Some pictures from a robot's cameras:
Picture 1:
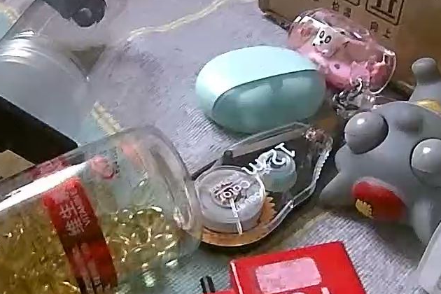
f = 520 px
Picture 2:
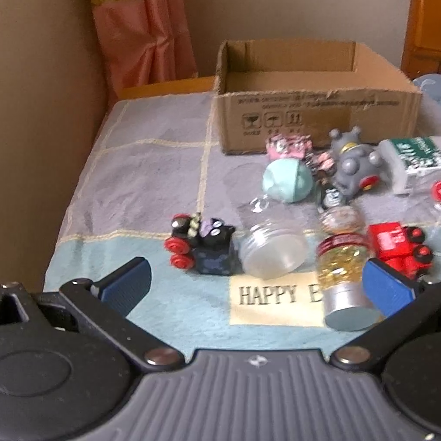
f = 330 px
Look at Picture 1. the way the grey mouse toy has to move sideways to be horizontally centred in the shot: left.
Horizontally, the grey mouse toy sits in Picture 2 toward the right.
